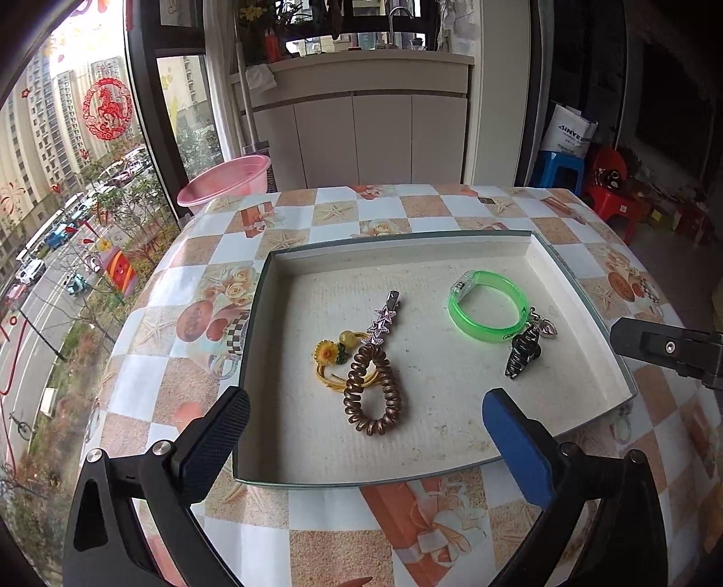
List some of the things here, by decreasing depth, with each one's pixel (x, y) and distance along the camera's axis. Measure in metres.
blue plastic stool: [551, 161]; 1.145 m
pink plastic basin: [246, 175]; 0.991 m
green plastic bracelet: [470, 279]; 0.245 m
pink star hair clip: [385, 315]; 0.225 m
yellow flower hair tie: [326, 352]; 0.202 m
brown coiled hair tie: [368, 352]; 0.193 m
shallow white box: [298, 433]; 0.175 m

